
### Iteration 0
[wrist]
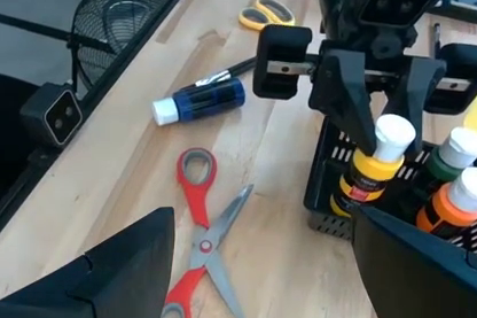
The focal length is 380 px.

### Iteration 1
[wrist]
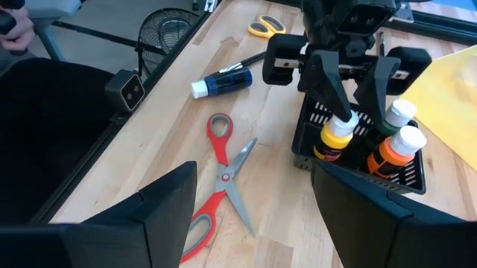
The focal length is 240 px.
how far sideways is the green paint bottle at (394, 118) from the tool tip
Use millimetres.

right by 170 mm

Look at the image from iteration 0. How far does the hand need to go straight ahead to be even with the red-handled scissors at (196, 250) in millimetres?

roughly 176 mm

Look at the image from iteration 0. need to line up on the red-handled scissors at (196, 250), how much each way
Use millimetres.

left by 44 mm, then down by 125 mm

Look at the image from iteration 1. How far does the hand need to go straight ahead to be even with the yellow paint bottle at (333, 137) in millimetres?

roughly 156 mm

